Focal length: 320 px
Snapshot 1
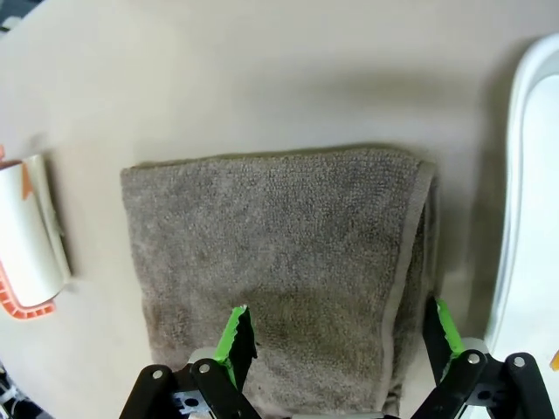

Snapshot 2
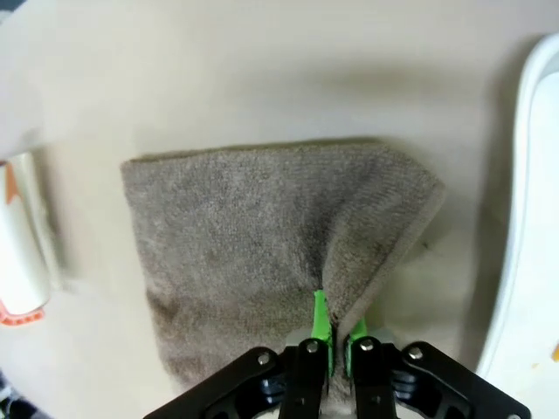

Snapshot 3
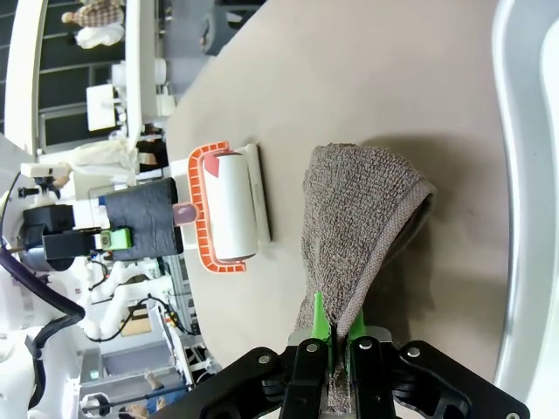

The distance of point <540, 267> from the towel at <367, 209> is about 0.080 metres.
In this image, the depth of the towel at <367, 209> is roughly 0.124 metres.
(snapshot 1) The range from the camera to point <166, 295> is 0.173 metres.
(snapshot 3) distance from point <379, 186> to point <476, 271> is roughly 0.073 metres
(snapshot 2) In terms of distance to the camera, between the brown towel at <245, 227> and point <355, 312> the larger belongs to the brown towel at <245, 227>.
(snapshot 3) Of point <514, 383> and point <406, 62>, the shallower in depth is point <514, 383>.
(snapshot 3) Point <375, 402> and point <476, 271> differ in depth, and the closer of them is point <375, 402>.
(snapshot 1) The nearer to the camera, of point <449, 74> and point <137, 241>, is point <449, 74>.
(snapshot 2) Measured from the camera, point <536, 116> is 0.106 metres away.
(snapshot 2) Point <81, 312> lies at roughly 0.235 metres from the camera.
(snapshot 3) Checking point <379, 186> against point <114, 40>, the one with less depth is point <379, 186>.
